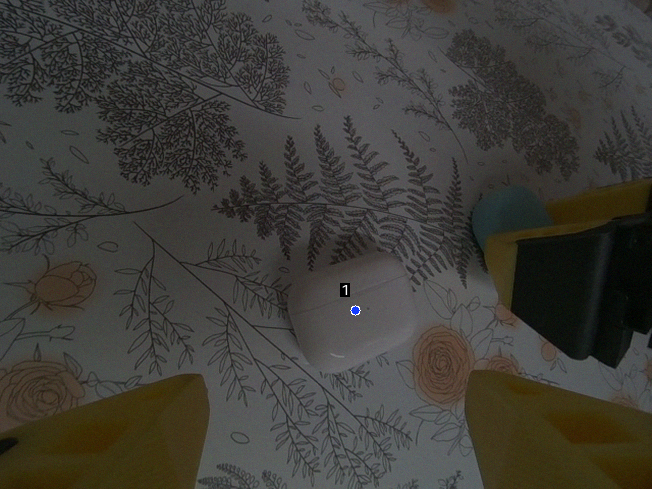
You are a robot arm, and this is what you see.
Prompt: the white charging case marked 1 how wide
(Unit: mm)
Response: ~57 mm

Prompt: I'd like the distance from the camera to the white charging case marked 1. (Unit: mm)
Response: ~169 mm

